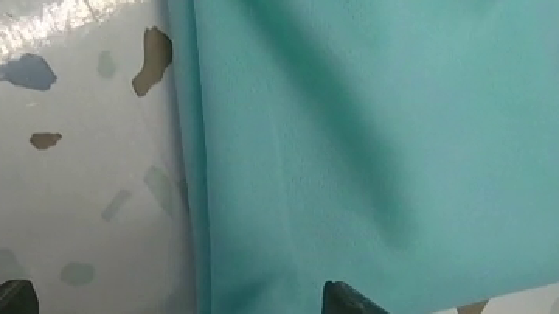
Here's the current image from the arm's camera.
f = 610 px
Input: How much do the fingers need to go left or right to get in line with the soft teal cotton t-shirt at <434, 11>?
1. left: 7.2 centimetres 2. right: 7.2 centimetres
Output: 2
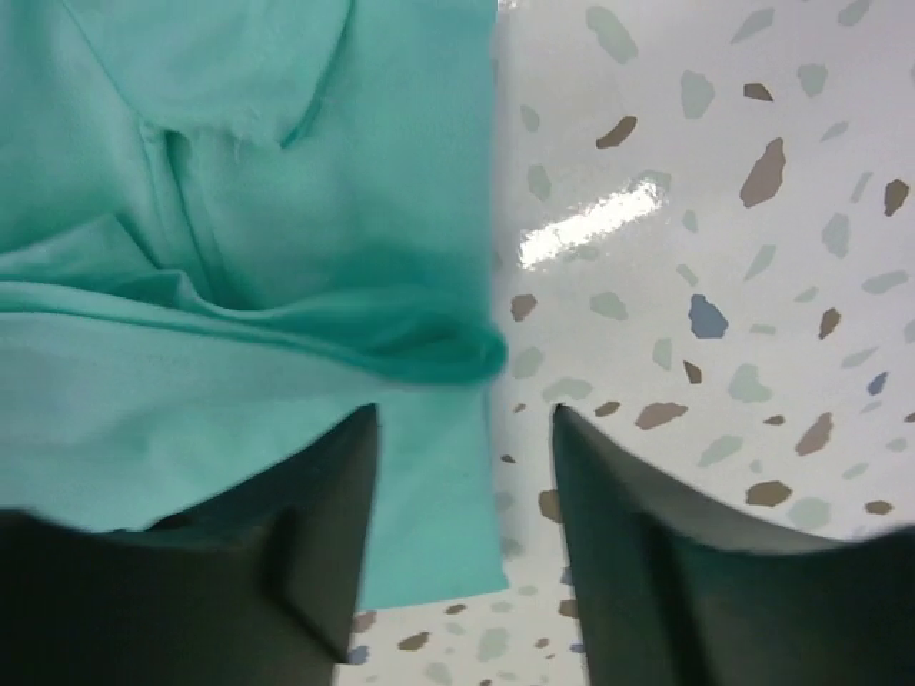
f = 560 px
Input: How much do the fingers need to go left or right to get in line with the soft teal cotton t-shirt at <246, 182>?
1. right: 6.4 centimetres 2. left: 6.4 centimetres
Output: 2
